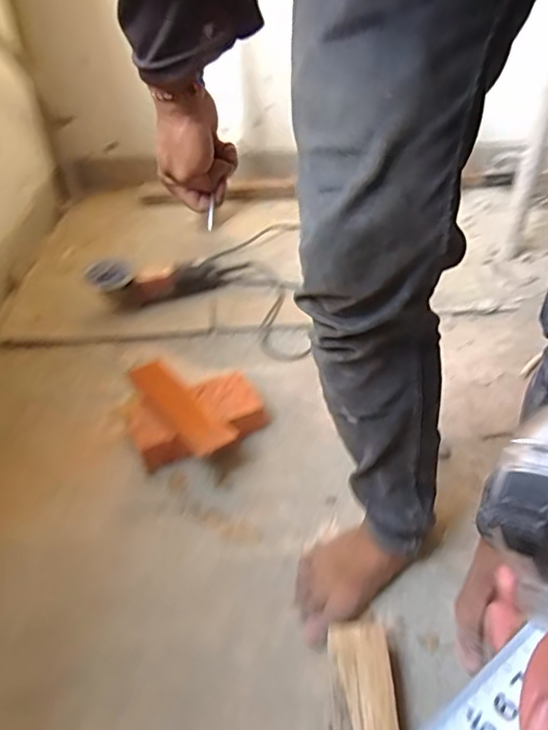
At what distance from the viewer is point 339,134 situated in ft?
1.115

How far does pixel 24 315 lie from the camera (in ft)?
3.633

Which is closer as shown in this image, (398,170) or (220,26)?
(398,170)

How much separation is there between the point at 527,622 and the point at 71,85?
5.661 feet

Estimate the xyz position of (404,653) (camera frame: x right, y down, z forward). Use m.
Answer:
(0.143, 0.317, 0.584)

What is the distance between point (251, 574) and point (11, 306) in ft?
2.538

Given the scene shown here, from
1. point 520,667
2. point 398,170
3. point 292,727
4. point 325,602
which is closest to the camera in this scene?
point 520,667

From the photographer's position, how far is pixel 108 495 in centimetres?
75.9

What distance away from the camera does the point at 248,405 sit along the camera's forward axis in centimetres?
83.8

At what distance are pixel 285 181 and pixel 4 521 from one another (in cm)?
126.2

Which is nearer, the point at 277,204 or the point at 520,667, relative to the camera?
the point at 520,667

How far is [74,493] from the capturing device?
0.761 meters

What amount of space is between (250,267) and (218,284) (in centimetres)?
9.0

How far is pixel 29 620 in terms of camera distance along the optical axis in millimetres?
628

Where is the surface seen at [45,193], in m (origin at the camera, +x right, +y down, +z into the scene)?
(-0.596, -0.449, 1.470)

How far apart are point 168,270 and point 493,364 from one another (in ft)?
2.244

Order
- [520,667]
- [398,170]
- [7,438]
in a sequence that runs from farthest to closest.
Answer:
[7,438]
[398,170]
[520,667]

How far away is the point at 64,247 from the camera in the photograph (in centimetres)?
133.5

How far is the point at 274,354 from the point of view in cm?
103.3

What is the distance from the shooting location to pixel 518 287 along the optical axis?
1.182m

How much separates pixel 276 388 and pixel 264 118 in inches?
39.83

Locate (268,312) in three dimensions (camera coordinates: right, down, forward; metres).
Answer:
(-0.010, -0.108, 1.121)

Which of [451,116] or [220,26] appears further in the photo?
[220,26]
